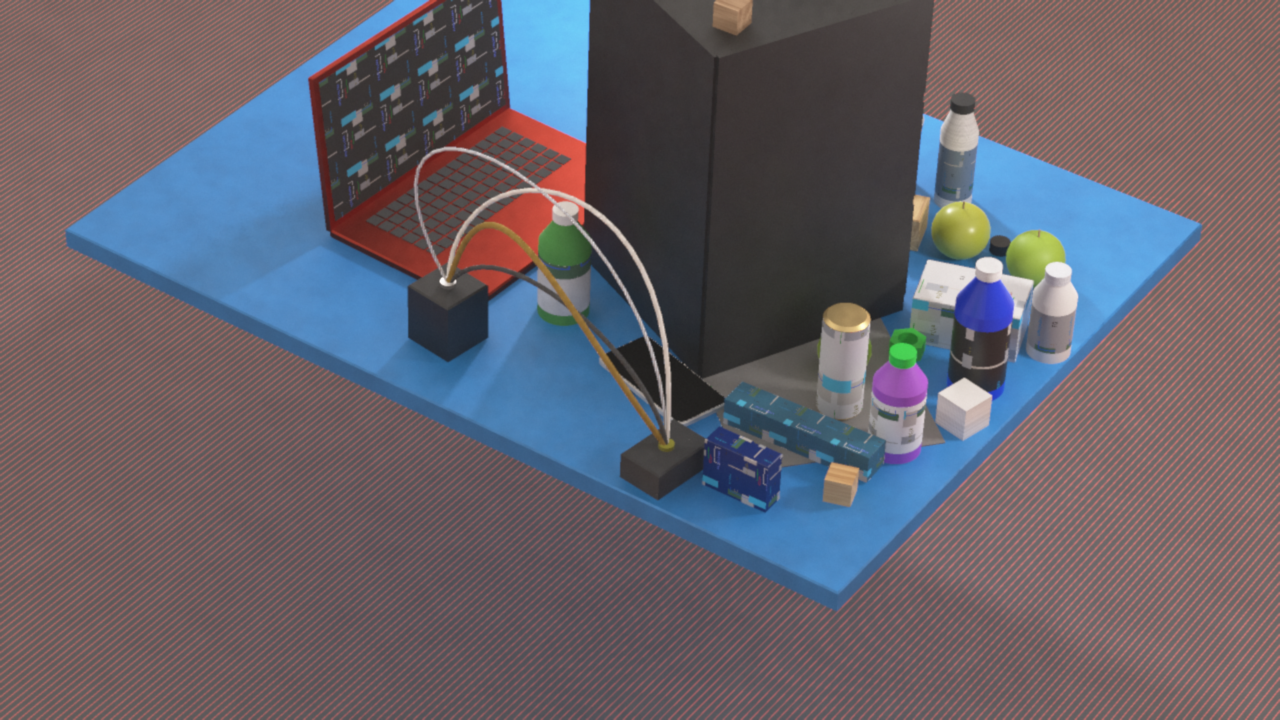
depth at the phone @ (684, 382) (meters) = 4.04
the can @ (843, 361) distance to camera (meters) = 3.95
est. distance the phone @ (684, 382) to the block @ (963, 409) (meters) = 0.32
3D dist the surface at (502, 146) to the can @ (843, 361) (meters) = 0.66
